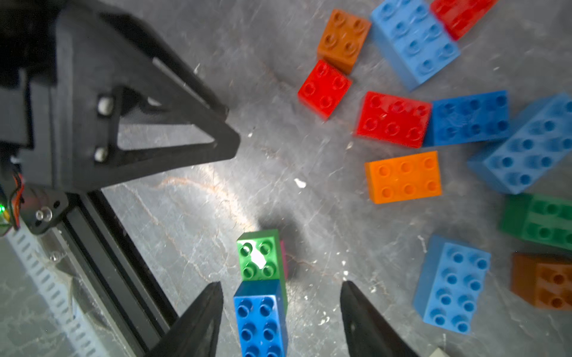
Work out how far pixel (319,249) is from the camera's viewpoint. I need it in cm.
18.9 cm.

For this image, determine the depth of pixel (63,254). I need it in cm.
23.3 cm.

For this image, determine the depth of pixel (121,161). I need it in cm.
9.6 cm.

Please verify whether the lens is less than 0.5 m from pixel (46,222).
Yes.

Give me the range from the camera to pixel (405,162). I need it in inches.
6.0 in.

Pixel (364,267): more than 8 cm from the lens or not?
Yes.

